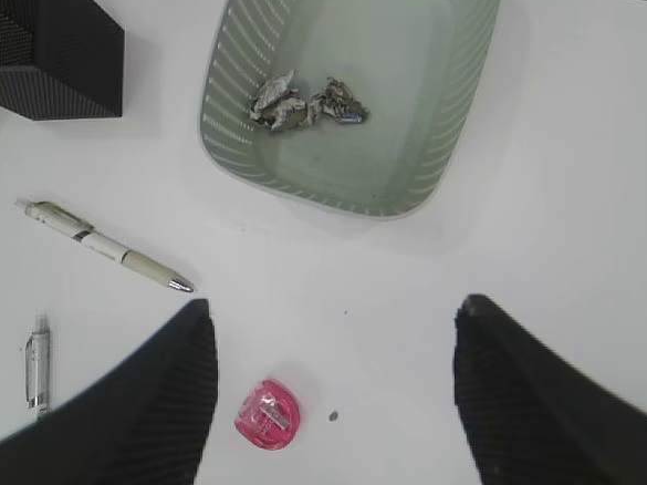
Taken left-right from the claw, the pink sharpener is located 3.9 centimeters to the left.
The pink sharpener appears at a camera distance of 36.6 centimeters.
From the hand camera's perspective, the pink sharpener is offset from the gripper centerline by 21.3 centimeters down.
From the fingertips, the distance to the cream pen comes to 32.1 centimeters.
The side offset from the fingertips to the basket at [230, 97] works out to 6.2 centimeters to the left.
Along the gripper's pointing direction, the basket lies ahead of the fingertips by 25.8 centimeters.
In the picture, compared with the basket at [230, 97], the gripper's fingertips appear lower.
